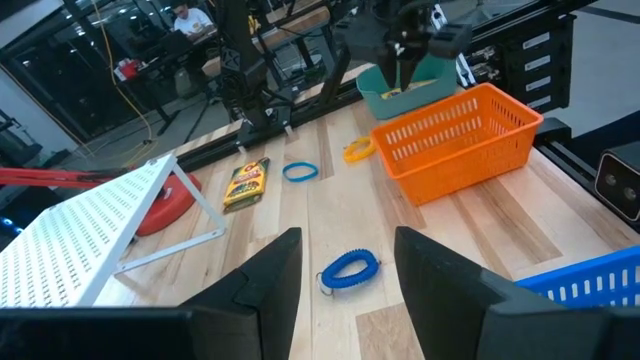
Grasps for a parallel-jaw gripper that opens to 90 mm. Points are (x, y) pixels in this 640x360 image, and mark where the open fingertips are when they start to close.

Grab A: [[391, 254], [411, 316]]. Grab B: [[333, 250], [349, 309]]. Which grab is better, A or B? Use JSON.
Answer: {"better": "B", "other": "misses"}

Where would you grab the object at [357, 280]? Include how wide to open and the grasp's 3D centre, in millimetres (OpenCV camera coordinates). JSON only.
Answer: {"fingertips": [[342, 251], [360, 298]], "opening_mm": 64, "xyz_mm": [28, 90, 323]}

